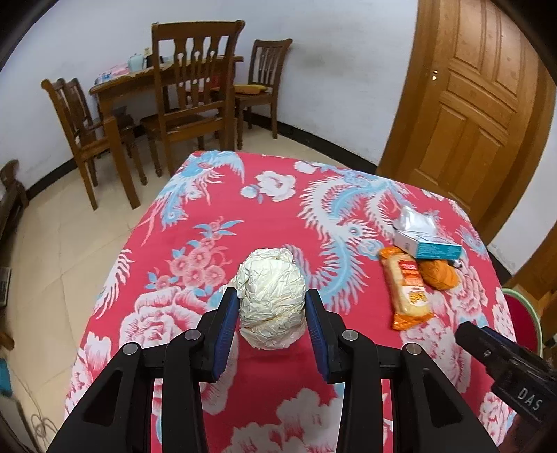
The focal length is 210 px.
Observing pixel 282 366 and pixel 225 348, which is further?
pixel 282 366

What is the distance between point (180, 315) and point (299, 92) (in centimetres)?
181.6

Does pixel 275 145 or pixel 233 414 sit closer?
pixel 233 414

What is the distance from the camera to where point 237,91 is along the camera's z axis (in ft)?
4.444

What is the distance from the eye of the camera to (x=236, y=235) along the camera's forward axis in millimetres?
235

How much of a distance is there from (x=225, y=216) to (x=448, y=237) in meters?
0.351

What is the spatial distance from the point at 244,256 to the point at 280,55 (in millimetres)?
1753

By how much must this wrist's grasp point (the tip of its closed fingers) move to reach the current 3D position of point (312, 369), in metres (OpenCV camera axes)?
(0.031, 0.069, 0.016)

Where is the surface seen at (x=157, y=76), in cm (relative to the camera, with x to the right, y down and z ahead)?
(-47.3, -65.7, 58.8)

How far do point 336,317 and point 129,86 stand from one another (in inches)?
43.73

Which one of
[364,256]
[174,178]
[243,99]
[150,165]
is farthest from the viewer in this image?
[150,165]

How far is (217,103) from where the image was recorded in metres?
0.877

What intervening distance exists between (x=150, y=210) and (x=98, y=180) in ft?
5.468

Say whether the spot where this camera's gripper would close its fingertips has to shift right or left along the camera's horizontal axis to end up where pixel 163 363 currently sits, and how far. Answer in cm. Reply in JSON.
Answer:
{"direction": "left", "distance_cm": 4.1}

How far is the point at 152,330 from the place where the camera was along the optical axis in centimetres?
15.3

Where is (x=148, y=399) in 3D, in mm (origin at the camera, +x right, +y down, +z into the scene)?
(-45, 57, 50)

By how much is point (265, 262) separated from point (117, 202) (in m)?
1.421

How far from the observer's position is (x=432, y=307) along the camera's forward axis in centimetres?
18.8

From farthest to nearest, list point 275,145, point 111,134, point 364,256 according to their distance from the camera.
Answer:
point 275,145 > point 111,134 > point 364,256

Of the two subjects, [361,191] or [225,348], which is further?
[361,191]

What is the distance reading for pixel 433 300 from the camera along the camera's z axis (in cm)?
19.4

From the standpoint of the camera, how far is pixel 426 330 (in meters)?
0.169

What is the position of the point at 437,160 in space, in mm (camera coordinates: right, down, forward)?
(1165, -553, 1129)

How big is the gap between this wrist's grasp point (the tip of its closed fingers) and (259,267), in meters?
0.026

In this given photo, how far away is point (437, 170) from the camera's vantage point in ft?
3.824

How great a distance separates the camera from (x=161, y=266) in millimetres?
197

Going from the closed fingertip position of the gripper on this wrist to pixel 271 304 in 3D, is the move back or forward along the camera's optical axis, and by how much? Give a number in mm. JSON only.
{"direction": "back", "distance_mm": 22}
